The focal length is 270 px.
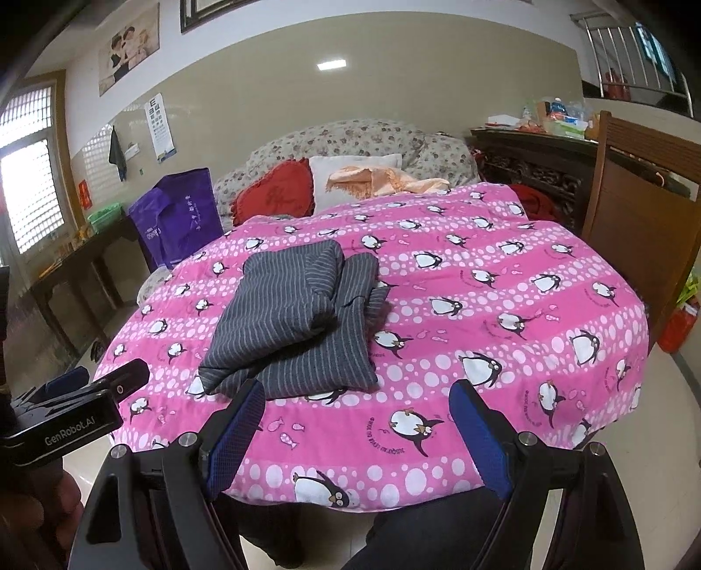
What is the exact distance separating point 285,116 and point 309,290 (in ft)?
4.75

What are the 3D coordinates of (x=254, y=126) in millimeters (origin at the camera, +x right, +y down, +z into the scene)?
(-602, -1116, 1285)

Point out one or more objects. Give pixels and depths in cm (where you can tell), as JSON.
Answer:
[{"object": "quilt", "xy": [504, 285], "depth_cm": 43.1}, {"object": "wooden chair", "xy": [640, 211]}]

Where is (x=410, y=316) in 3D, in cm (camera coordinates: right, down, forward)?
(8.8, 0.9, 41.2)

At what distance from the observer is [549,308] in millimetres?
340

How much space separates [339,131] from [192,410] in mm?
1275

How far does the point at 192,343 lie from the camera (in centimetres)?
43.0

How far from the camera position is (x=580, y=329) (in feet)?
0.96

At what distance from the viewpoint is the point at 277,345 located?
11.95 inches

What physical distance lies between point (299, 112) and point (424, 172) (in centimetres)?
83.5

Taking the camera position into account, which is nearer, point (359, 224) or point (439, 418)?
point (439, 418)

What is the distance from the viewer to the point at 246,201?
110.1 cm

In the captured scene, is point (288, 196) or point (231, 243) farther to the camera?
point (288, 196)

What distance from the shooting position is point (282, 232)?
2.270ft

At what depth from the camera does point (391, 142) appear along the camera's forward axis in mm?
1086

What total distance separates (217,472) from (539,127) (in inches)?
59.07

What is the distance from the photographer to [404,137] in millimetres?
1077

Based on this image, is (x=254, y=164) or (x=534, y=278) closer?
(x=534, y=278)
